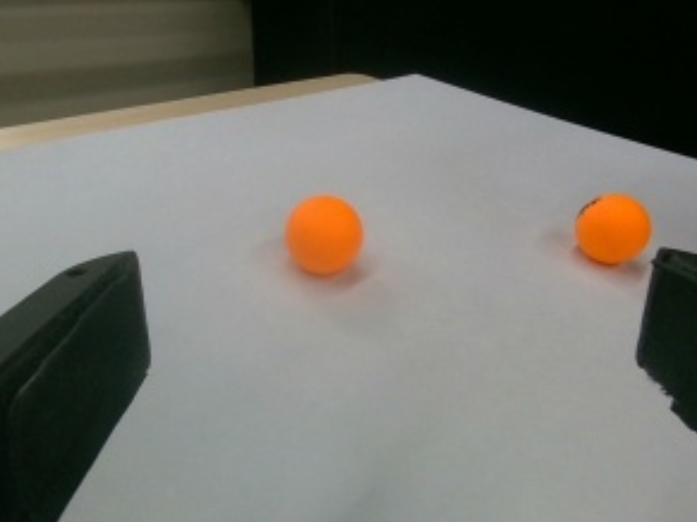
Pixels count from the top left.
the orange ball at <324, 233> est. width (mm)	38
